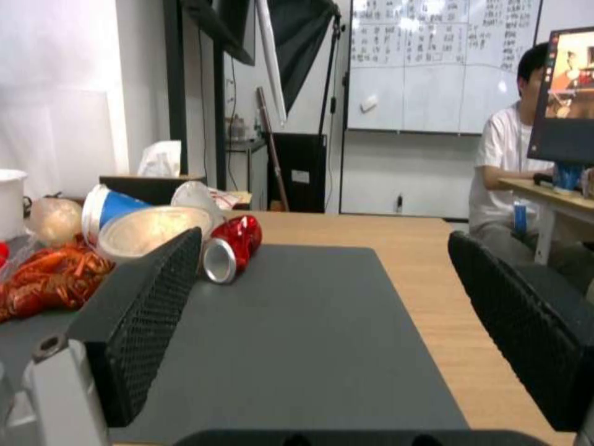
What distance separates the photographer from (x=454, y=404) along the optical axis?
0.268 meters

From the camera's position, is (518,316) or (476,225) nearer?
(518,316)

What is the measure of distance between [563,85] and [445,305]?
109.2cm

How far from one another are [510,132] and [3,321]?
2008mm

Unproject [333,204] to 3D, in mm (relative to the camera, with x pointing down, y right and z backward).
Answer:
(-148, 333, -2964)

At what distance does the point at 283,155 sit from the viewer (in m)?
2.855

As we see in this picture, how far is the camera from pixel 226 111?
259.7cm

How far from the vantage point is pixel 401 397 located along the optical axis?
0.273 metres

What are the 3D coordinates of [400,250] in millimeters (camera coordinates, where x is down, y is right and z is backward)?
(38, 201, -604)

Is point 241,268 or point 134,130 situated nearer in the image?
point 241,268

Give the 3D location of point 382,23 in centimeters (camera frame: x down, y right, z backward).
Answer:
(-119.1, 65.4, -236.6)

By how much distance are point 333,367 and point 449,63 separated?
8.644 ft

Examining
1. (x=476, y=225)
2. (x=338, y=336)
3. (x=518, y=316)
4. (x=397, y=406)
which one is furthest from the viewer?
(x=476, y=225)

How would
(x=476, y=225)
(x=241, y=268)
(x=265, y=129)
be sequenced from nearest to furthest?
(x=241, y=268), (x=476, y=225), (x=265, y=129)

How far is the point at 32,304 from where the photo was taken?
1.177 ft

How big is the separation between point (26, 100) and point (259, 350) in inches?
35.65

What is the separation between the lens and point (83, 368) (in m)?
0.060

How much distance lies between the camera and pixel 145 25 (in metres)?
0.873

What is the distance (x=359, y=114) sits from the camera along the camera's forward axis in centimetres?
251.0

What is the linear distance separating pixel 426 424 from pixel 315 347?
0.404ft

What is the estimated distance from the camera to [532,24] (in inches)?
92.31

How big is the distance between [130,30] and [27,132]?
0.350 meters
